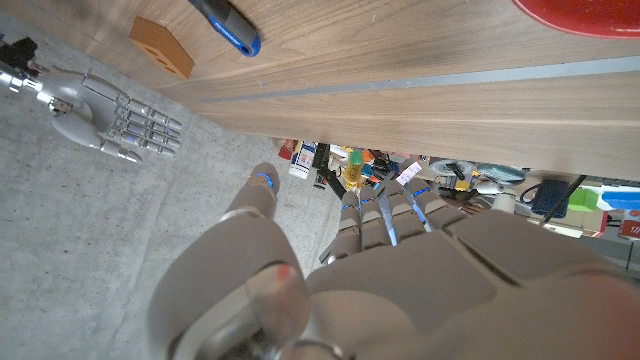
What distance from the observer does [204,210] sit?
1.063 m

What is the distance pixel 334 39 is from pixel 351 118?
0.208 m

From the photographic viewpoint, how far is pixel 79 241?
0.763m

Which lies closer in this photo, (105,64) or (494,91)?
(494,91)

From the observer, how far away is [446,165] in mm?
779

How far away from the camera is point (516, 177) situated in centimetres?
68.6

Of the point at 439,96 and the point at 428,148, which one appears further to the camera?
the point at 428,148

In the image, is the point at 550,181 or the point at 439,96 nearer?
the point at 439,96

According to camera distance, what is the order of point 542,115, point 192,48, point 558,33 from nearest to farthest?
point 558,33 → point 542,115 → point 192,48

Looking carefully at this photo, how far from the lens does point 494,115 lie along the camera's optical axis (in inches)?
12.03

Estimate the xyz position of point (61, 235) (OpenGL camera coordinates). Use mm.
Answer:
(-853, -134, -729)

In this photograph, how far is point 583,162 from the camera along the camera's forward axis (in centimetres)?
33.9

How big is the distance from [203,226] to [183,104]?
514 mm

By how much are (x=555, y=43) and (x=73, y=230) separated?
1.197m

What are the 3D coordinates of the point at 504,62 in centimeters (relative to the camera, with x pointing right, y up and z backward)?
(18.4, 11.9, -22.3)

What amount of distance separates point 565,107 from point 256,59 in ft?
1.386

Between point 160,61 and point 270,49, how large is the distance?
0.818 feet

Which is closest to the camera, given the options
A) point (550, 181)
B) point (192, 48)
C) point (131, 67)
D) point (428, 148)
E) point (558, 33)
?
point (558, 33)

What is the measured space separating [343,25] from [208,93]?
53.1 cm

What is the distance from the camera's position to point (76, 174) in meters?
0.726

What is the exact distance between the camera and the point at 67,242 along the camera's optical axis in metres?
0.742

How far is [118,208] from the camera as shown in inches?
32.39

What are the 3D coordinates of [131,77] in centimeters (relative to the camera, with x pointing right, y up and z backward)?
(-65.0, 35.8, -76.1)
